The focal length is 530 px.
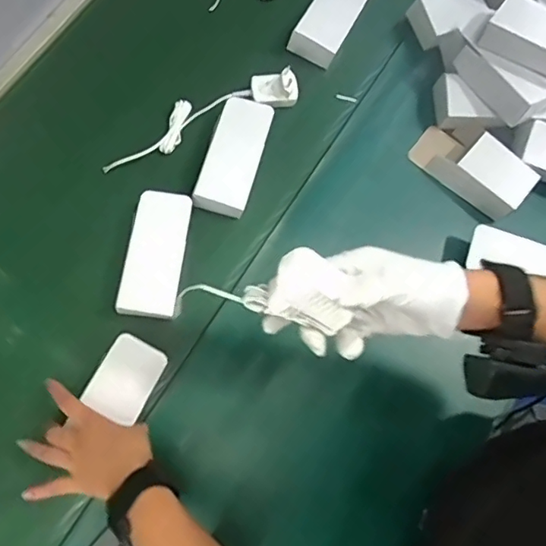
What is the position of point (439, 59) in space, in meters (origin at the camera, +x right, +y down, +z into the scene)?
(0.228, -0.295, 0.728)

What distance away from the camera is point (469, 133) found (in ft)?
2.330

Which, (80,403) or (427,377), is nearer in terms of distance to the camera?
(80,403)

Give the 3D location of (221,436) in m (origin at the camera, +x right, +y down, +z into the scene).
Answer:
(-0.064, 0.194, 0.659)

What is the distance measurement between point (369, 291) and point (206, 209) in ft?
1.023

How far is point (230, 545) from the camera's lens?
574mm

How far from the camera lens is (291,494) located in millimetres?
663

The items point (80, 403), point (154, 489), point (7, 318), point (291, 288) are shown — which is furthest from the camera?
point (7, 318)

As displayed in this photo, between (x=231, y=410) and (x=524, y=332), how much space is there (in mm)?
365

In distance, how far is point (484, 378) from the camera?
0.399 meters

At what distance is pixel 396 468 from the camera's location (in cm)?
66.0

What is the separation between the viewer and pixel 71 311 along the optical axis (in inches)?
24.40

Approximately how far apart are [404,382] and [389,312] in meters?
0.264

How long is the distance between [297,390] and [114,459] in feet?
0.809

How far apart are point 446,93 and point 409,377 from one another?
1.194ft

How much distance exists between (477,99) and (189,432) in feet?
1.803

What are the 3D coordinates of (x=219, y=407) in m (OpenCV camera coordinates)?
(-0.067, 0.161, 0.661)

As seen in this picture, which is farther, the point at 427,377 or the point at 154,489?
the point at 427,377

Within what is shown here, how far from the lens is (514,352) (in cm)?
40.0

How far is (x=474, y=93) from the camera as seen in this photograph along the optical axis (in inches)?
26.99

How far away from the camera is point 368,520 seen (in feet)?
2.150

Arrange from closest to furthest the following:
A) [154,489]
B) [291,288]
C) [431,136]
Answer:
[291,288] < [154,489] < [431,136]

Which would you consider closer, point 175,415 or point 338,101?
point 175,415
